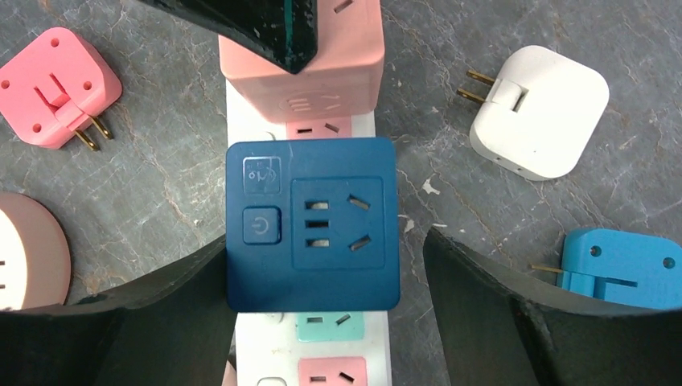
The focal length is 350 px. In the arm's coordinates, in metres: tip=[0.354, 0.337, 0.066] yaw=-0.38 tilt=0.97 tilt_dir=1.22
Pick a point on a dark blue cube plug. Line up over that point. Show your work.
Dark blue cube plug: at (312, 221)
Going straight down, the gripper lands at: (335, 233)
Error right in the image: about -0.006 m
Error up in the image: about 0.004 m
Image right, in the arm's axes = (cos(yaw), sin(yaw)) = (cos(-0.38), sin(-0.38)) = (0.929, -0.371)
Image up, in the arm's axes = (-sin(yaw), cos(yaw)) = (0.371, 0.929)
Move = error right * image right + error up * image up = -0.006 * (0.929, -0.371) + 0.004 * (0.371, 0.929) = (-0.004, 0.006) m
Target = tip + move = (0.354, 0.337) + (-0.004, 0.006) = (0.350, 0.343) m
Distance to move = sqrt((-0.004)^2 + 0.006^2) = 0.007 m
Lined up to begin with (within 0.02 m)? 0.007 < 0.02, so yes
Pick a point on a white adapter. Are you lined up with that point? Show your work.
White adapter: at (538, 112)
Going straight down, the gripper lands at: (335, 233)
Error right in the image: about 0.108 m
Error up in the image: about 0.062 m
Image right, in the arm's axes = (cos(yaw), sin(yaw)) = (cos(-0.38), sin(-0.38)) = (0.929, -0.371)
Image up, in the arm's axes = (-sin(yaw), cos(yaw)) = (0.371, 0.929)
Move = error right * image right + error up * image up = 0.108 * (0.929, -0.371) + 0.062 * (0.371, 0.929) = (0.123, 0.018) m
Target = tip + move = (0.354, 0.337) + (0.123, 0.018) = (0.477, 0.355) m
Distance to move = sqrt(0.123^2 + 0.018^2) = 0.124 m
Lined up (within 0.02 m)? 0.124 >= 0.02, so no
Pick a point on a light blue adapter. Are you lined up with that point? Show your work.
Light blue adapter: at (619, 269)
Going straight down, the gripper lands at: (335, 233)
Error right in the image: about 0.145 m
Error up in the image: about -0.021 m
Image right, in the arm's axes = (cos(yaw), sin(yaw)) = (cos(-0.38), sin(-0.38)) = (0.929, -0.371)
Image up, in the arm's axes = (-sin(yaw), cos(yaw)) = (0.371, 0.929)
Move = error right * image right + error up * image up = 0.145 * (0.929, -0.371) + (-0.021) * (0.371, 0.929) = (0.127, -0.073) m
Target = tip + move = (0.354, 0.337) + (0.127, -0.073) = (0.481, 0.264) m
Distance to move = sqrt(0.127^2 + (-0.073)^2) = 0.146 m
Lined up (within 0.02 m)? 0.146 >= 0.02, so no
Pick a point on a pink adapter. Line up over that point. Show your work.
Pink adapter: at (58, 88)
Going straight down, the gripper lands at: (335, 233)
Error right in the image: about -0.170 m
Error up in the image: about 0.086 m
Image right, in the arm's axes = (cos(yaw), sin(yaw)) = (cos(-0.38), sin(-0.38)) = (0.929, -0.371)
Image up, in the arm's axes = (-sin(yaw), cos(yaw)) = (0.371, 0.929)
Move = error right * image right + error up * image up = -0.170 * (0.929, -0.371) + 0.086 * (0.371, 0.929) = (-0.126, 0.143) m
Target = tip + move = (0.354, 0.337) + (-0.126, 0.143) = (0.228, 0.480) m
Distance to move = sqrt((-0.126)^2 + 0.143^2) = 0.191 m
Lined up to begin with (within 0.02 m)? 0.191 >= 0.02, so no
